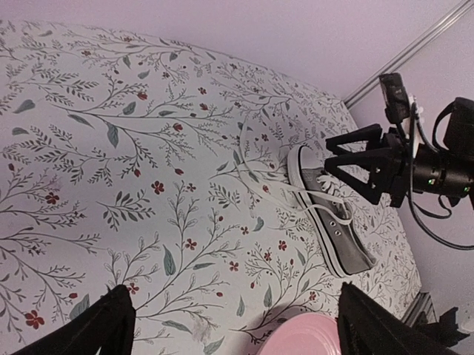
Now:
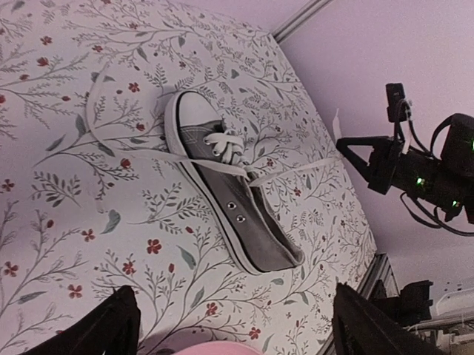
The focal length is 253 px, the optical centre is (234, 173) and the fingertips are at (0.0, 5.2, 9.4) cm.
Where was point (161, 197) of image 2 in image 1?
[286, 214]
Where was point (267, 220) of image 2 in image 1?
[354, 236]
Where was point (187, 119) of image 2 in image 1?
[306, 164]
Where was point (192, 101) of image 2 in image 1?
[308, 152]
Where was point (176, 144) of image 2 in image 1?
[298, 180]
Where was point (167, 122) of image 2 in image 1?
[291, 165]
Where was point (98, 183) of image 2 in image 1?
[250, 198]
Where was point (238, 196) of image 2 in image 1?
[337, 218]
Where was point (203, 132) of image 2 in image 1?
[316, 173]
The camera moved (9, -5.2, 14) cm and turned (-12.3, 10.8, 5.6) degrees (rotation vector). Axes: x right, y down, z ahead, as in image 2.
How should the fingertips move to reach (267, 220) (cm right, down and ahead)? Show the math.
Same point in image 1: (354, 236)
Lens distortion: too large to triangulate
Estimated depth ≈ 27.8 cm
Right of the camera = (x − centre x) × depth ÷ focal length = (267 − 234) × 27.8 ÷ 253 = 3.6 cm
Down from the camera = (y − centre y) × depth ÷ focal length = (220 − 173) × 27.8 ÷ 253 = 5.2 cm
Offset = (right, down, depth) − fingertips = (3.6, 5.2, 27.8) − (0.0, 5.2, 9.4) = (3.6, 0.0, 18.4) cm
Would closing now pinch that exact spot? no
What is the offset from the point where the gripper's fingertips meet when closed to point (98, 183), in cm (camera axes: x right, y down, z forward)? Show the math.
Same point in image 1: (250, 198)
Lens distortion: too large to triangulate
Estimated depth ≈ 23.0 cm
Right of the camera ≈ -13.7 cm
Down from the camera ≈ 0.9 cm
Offset = (right, down, depth) − fingertips = (-13.7, 0.9, 23.0) − (0.0, 5.2, 9.4) = (-13.7, -4.3, 13.6) cm
Would closing now pinch that exact spot? no
